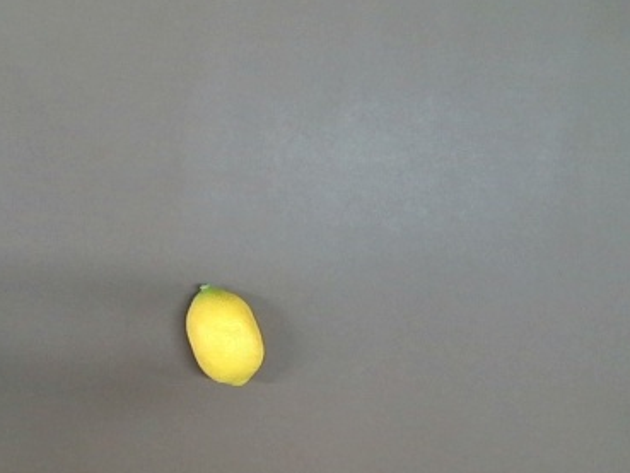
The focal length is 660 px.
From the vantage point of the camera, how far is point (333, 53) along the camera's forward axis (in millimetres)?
599

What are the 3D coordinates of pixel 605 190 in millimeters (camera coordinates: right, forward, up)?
(257, 623, 40)

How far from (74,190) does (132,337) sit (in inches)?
5.65

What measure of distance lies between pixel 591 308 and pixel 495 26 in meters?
0.266

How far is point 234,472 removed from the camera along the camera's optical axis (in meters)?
0.604

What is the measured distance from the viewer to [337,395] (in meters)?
0.609

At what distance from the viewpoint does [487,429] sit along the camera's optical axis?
622 mm

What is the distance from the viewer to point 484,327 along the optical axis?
2.029 feet

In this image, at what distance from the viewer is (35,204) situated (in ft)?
1.904

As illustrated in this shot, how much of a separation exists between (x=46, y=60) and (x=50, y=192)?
0.115m

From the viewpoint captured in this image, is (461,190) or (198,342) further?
(461,190)

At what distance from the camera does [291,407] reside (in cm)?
60.6

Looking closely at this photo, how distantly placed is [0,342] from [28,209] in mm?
127

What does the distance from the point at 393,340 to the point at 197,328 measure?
7.21 inches

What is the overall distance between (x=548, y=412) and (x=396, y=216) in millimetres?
233

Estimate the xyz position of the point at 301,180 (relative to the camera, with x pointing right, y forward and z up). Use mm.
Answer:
(-13, 600, 50)

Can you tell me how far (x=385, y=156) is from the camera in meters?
0.606

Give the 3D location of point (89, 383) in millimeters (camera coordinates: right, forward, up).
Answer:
(-210, 589, -136)

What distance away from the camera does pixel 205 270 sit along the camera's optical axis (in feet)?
1.955

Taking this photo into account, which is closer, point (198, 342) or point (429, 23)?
point (198, 342)
